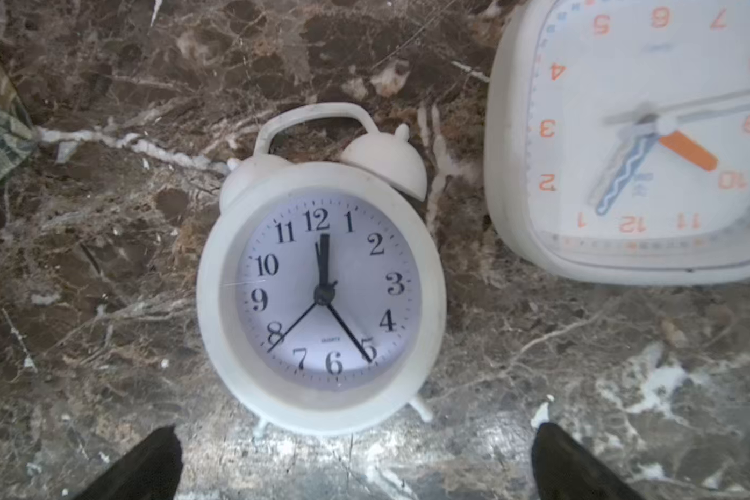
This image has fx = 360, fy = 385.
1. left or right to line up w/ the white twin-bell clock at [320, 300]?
left
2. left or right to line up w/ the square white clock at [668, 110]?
right
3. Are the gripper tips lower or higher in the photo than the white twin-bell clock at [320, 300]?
Lower.
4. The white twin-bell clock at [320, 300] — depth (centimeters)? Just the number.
12.9
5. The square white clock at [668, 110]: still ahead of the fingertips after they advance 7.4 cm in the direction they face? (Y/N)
N.
